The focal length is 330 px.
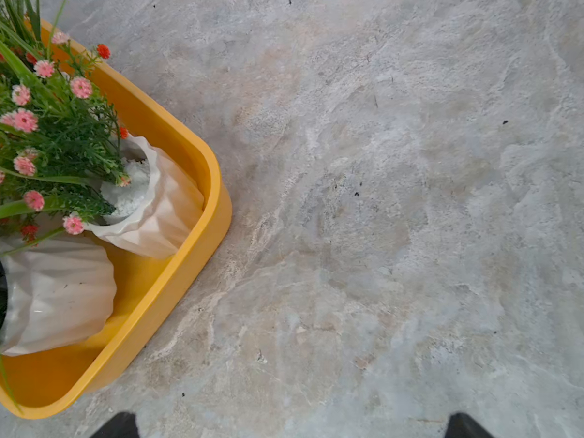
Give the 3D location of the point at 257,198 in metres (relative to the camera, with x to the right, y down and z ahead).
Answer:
(-0.038, -0.020, 0.364)

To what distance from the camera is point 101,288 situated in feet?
0.996

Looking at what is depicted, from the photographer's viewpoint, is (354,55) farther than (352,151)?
Yes

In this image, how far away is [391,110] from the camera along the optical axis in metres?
0.366

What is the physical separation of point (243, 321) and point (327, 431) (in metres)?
0.124

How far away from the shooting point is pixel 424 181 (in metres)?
0.334

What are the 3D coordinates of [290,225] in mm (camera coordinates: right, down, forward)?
(-2, 8, 346)

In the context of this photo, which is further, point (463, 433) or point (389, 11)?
point (389, 11)

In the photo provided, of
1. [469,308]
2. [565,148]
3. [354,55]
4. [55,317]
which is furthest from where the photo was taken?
[354,55]

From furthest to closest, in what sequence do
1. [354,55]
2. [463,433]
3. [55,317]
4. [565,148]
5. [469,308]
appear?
1. [354,55]
2. [565,148]
3. [469,308]
4. [55,317]
5. [463,433]

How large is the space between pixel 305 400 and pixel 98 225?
0.769ft

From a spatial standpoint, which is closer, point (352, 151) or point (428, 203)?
point (428, 203)

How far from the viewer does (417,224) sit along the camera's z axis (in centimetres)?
32.2

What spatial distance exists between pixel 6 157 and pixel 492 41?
456mm

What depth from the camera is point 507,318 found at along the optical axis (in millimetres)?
282

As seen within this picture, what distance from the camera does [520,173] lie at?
0.319 metres

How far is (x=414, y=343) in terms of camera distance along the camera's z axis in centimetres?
28.9

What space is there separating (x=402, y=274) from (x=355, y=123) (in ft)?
0.537

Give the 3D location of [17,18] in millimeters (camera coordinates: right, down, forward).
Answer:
(-218, -148, 273)

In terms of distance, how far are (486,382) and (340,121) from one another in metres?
0.279

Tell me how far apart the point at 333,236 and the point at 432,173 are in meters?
0.118

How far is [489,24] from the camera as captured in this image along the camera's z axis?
0.375 m

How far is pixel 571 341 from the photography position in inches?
10.53
